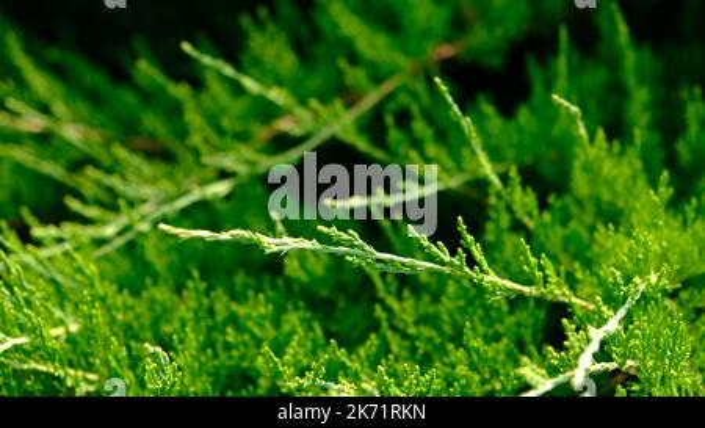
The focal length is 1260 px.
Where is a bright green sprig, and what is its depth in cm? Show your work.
Location: (386, 261)
Edge pixels: (160, 226), (592, 308)
Apparent size = √((592 - 160)² + (308 - 226)²) = 440 px
True size ≈ 15.0 cm
Distance = focal length × true size / apparent size = 1260 × 15.0 / 440 = 43.0 cm
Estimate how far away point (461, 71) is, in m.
0.655
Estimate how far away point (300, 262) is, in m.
0.536
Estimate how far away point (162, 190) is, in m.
0.587
